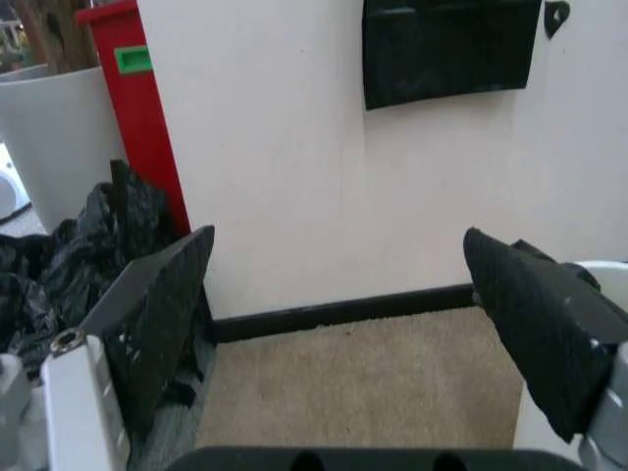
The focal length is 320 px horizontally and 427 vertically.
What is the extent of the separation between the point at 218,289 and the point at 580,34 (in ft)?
2.762

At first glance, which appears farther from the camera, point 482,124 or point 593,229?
point 593,229

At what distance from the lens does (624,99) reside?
627mm

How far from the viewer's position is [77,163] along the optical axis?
2.130 ft

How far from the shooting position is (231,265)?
0.745 m

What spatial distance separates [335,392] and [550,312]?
649mm

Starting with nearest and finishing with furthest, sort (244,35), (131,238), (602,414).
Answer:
(602,414) < (244,35) < (131,238)

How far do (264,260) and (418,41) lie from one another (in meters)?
0.464

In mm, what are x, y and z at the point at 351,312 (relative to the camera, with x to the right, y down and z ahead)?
(103, 139, 814)

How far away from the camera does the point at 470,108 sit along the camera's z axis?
63.3cm

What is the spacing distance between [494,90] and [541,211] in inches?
11.42

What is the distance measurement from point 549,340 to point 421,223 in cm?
67.5

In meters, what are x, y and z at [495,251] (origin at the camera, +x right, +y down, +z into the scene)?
(0.063, 0.003, 0.108)

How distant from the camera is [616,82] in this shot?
61.5 cm

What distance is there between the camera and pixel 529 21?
0.542 meters

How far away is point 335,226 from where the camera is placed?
0.721 metres

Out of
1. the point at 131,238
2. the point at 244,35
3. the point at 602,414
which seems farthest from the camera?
the point at 131,238

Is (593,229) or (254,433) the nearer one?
(254,433)

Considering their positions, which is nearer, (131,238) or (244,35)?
(244,35)

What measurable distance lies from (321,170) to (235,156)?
0.588 feet

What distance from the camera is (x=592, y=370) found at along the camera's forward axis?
7.2cm

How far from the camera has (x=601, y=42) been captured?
0.587 metres

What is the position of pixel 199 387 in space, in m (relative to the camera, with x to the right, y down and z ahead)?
(-0.261, 0.255, 0.733)
